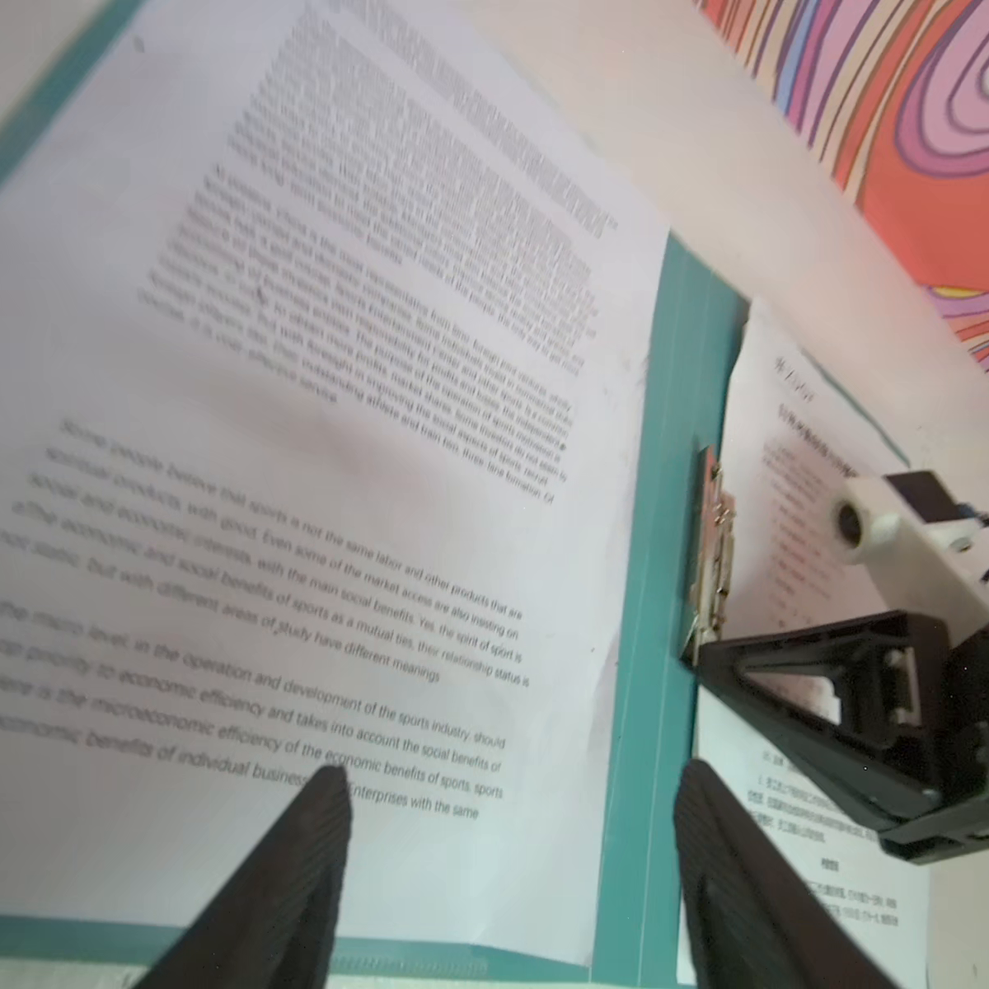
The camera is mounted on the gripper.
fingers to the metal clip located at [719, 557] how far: The fingertips are 193 millimetres from the metal clip located at [719, 557].
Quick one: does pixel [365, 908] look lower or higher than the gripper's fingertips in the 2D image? In the 2D image, pixel [365, 908] appears lower than the gripper's fingertips.
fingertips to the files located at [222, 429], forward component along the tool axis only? I'd say 78 millimetres.
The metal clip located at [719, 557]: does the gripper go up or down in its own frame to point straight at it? In the tool frame, the vertical direction toward the metal clip located at [719, 557] is down.
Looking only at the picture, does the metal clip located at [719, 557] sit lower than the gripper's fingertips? No.
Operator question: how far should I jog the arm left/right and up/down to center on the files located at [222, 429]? Shift it 74 millimetres left and 33 millimetres up.
